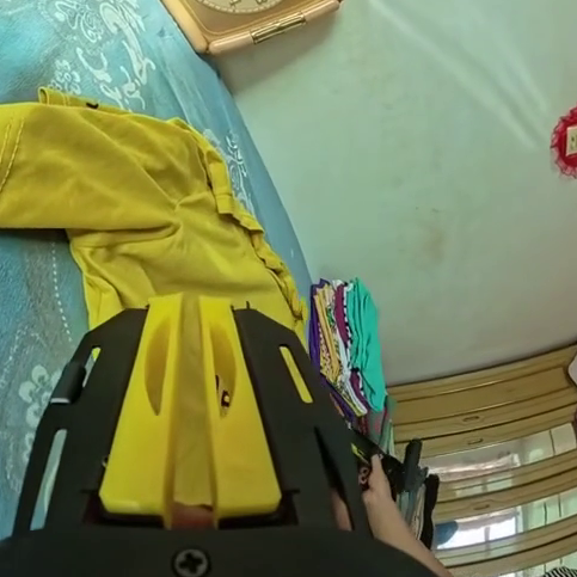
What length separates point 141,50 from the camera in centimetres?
41.4

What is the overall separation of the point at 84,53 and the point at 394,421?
228.5 cm

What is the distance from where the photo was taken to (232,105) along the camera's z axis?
2.716ft

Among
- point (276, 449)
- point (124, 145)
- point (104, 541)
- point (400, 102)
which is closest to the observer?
point (104, 541)

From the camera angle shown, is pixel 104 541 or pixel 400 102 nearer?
pixel 104 541

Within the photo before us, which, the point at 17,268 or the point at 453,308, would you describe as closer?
the point at 17,268

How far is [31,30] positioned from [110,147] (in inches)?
6.59

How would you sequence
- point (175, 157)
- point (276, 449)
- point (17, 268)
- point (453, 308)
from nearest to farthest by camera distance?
point (276, 449), point (17, 268), point (175, 157), point (453, 308)

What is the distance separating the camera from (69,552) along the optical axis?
3.7cm

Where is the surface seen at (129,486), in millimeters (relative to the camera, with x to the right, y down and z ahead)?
(-30, 40, 55)

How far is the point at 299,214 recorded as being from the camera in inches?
47.46

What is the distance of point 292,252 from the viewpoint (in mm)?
1098

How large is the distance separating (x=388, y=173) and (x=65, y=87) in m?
1.03

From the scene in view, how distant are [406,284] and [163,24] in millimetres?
1339

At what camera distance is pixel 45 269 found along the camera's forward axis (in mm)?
187

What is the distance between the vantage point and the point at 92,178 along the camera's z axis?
0.20 metres

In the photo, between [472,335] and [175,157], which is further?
[472,335]

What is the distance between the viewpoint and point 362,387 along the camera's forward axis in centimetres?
111.2

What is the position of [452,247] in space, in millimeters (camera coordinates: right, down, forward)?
(685, -170, 1352)

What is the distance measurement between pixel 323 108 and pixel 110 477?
1.05 meters

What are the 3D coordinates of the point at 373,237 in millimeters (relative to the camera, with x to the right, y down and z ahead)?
(329, -195, 1300)

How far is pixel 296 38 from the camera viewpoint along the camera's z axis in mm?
775

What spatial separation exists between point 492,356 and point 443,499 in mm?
939
